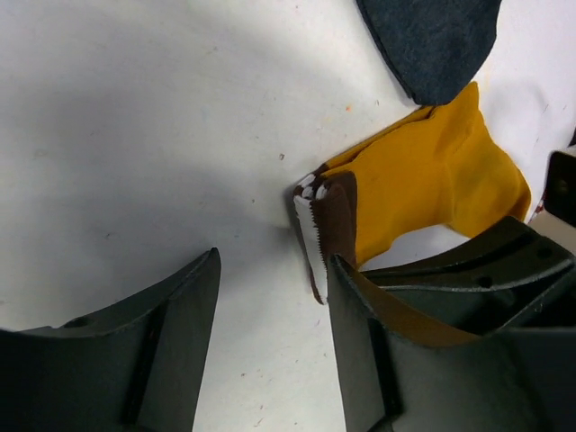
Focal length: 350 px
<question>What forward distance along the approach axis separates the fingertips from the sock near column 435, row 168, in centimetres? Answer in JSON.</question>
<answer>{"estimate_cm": 9.3}</answer>
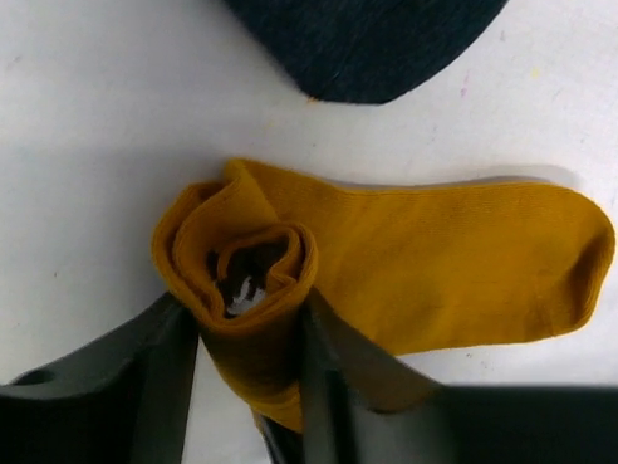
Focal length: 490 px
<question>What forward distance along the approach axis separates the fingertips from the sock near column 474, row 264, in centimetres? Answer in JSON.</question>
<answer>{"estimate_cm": 2.9}</answer>
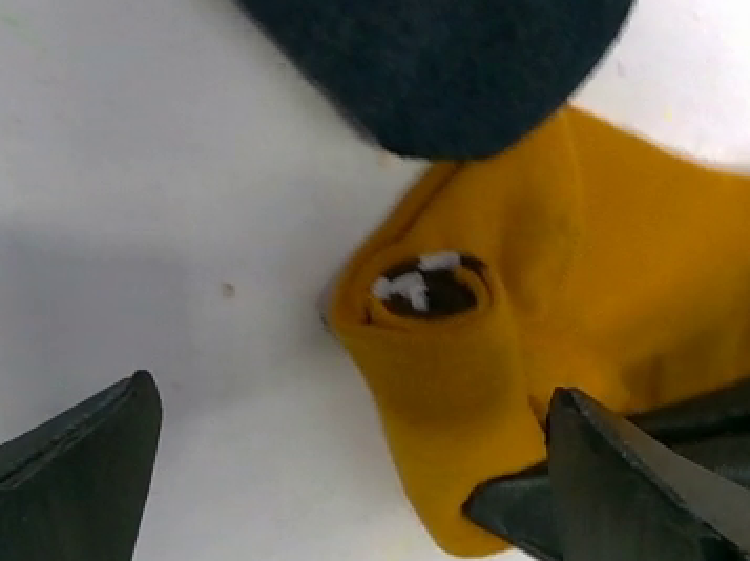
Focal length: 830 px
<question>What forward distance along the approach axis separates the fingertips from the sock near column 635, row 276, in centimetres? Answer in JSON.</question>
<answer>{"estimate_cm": 7.1}</answer>
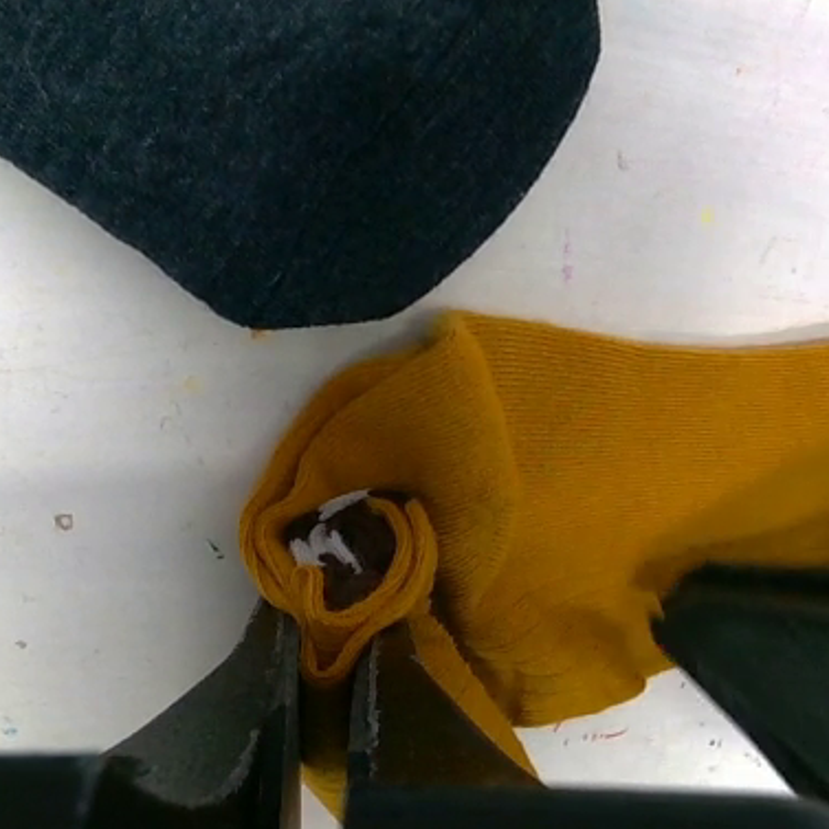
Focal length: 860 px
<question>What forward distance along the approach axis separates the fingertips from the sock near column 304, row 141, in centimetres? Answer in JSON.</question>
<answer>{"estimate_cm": 3.2}</answer>
